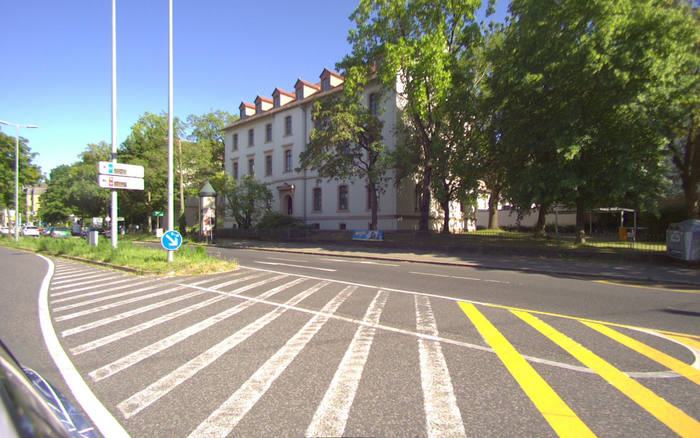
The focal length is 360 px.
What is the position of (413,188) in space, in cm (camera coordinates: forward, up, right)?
(3168, 250, 601)

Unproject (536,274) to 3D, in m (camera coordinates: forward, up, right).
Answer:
(12.38, -1.88, 6.55)

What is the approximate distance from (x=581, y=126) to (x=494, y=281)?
32.6 ft

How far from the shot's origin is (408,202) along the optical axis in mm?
31075

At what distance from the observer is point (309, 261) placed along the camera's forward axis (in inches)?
682

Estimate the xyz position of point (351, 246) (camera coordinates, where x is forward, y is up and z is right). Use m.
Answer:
(24.89, -1.94, 0.46)

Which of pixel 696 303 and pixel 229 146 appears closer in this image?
pixel 696 303

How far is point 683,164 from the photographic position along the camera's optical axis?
20.0 metres

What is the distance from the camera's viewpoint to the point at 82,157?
2375 inches

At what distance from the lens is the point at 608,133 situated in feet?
53.3

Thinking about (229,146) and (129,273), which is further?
(229,146)

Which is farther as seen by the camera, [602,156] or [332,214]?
[332,214]

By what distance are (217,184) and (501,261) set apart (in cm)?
2907

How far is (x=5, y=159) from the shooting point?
3023cm

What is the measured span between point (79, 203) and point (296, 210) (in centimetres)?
4813

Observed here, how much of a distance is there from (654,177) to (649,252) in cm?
303

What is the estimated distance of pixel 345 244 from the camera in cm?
2527

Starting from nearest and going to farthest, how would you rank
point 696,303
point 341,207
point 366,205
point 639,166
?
point 696,303 → point 639,166 → point 366,205 → point 341,207

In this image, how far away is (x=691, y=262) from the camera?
491 inches

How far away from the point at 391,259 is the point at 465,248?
4.32 m

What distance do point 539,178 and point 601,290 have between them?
8.76m

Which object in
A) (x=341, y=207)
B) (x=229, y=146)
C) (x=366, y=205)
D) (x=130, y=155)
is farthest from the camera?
(x=229, y=146)

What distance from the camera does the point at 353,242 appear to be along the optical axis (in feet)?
81.9
